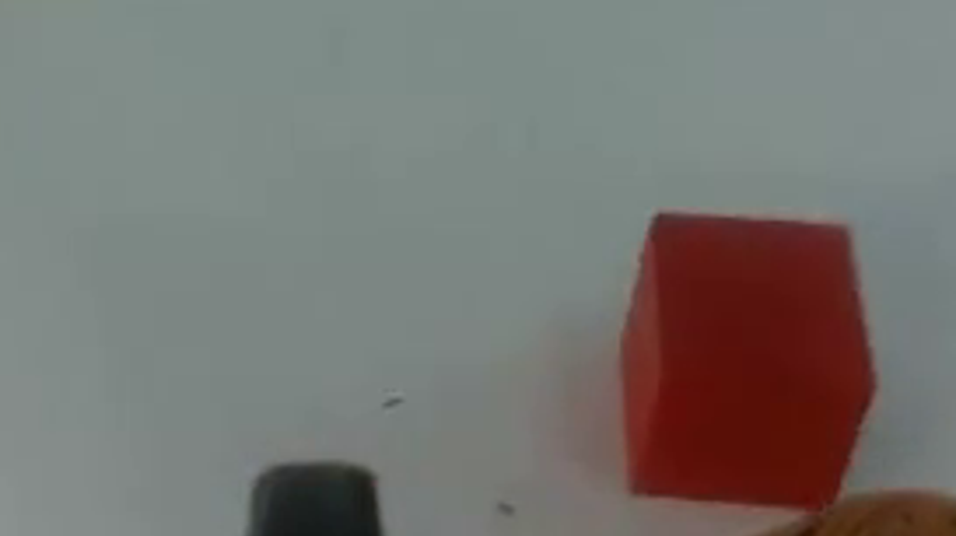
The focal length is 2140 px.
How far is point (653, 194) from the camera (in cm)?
60.7
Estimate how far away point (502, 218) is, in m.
0.599
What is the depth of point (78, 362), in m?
0.557
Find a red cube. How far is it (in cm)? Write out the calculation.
Position in the image: (747, 355)
Edge pixels: (737, 502), (758, 219)
Size in the image = sqrt((758 - 737)^2 + (502 - 219)^2) = 284 px
Real size: about 6.8 cm
Depth = focal length * real size / size in the image = 2140 * 6.8 / 284 = 51.2 cm
